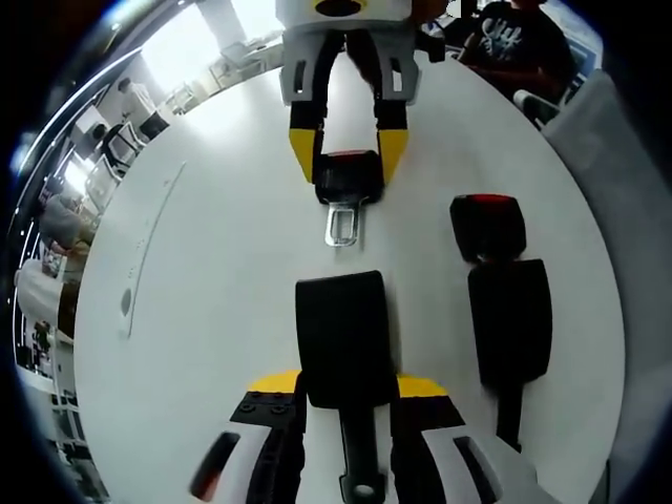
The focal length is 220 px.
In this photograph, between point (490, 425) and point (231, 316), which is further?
point (231, 316)

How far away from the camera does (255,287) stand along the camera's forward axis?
0.15 metres

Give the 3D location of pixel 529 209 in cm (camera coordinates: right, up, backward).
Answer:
(16.0, 5.1, -14.1)

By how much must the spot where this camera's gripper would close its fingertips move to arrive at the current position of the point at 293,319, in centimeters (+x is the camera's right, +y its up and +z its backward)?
(-3.8, 2.4, -2.5)

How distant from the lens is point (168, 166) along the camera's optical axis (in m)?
0.28

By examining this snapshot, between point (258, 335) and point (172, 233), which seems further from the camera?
point (172, 233)

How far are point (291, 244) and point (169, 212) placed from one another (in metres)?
0.20

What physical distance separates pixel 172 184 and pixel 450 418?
0.40 m

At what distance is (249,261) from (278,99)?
0.971 feet

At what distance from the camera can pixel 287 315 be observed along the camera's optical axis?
14.3 centimetres

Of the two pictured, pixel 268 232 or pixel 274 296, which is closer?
pixel 274 296

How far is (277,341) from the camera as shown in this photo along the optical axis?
137 millimetres

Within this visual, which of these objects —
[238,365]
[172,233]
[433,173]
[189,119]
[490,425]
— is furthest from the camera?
[189,119]

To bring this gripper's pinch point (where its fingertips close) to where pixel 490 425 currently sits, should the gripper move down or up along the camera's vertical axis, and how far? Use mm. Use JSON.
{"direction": "down", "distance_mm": 43}

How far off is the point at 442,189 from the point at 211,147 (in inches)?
12.54

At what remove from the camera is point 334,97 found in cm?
24.5

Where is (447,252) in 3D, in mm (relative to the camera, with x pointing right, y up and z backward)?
(69, 10, -141)

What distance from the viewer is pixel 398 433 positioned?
61mm

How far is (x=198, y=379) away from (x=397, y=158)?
0.23 m

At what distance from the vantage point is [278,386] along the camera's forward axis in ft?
0.28

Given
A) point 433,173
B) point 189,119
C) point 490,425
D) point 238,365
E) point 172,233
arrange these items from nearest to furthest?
1. point 490,425
2. point 238,365
3. point 433,173
4. point 172,233
5. point 189,119

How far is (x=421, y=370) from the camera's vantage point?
0.12m

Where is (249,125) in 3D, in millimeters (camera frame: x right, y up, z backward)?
(-141, 207, -254)

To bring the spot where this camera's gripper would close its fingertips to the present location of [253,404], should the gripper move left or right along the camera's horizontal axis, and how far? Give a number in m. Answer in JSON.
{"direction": "left", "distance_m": 0.039}

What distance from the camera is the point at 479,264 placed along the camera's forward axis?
0.13 meters

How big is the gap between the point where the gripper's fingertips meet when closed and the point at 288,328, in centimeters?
5.1

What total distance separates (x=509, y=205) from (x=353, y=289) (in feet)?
0.39
